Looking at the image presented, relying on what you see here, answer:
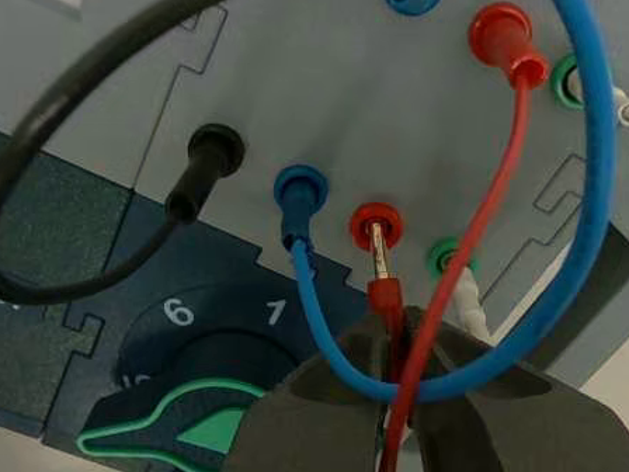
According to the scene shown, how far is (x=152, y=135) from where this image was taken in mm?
152

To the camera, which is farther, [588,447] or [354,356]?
[354,356]

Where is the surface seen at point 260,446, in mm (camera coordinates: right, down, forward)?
(-7, 26, 76)

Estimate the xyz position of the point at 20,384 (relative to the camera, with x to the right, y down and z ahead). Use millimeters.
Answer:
(-95, 48, 202)

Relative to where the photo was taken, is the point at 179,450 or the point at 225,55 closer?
the point at 225,55

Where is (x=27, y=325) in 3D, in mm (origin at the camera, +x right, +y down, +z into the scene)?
(-86, 27, 188)

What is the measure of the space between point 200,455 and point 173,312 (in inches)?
1.71

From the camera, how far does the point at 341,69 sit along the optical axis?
0.139 metres

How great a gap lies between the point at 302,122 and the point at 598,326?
4.19 inches

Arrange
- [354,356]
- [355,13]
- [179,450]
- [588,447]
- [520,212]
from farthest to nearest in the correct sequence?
[179,450] → [520,212] → [355,13] → [354,356] → [588,447]

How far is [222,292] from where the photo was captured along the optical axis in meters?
0.176

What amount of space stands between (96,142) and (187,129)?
0.95 inches

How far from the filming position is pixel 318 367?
101 mm

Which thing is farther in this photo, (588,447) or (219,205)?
(219,205)

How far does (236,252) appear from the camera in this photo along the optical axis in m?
0.168

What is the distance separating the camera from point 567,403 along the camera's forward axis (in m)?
0.084

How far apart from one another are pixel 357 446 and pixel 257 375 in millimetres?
97

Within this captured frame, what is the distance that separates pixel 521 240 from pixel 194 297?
0.310 feet

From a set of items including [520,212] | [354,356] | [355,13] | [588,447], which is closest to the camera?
[588,447]

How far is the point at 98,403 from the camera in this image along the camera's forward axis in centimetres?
18.9

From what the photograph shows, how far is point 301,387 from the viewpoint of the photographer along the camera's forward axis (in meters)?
0.093

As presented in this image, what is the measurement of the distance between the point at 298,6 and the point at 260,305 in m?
0.085

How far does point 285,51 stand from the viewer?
13.8cm
